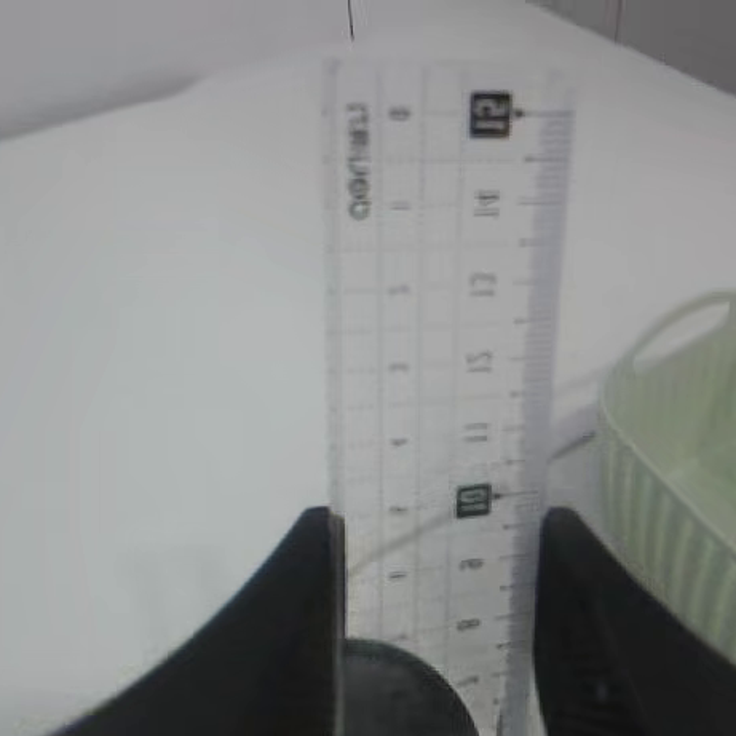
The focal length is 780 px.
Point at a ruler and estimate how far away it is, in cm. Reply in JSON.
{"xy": [446, 155], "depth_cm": 10.7}
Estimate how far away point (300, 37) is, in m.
0.857
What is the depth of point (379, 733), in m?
0.131
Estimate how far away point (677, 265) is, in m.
0.559
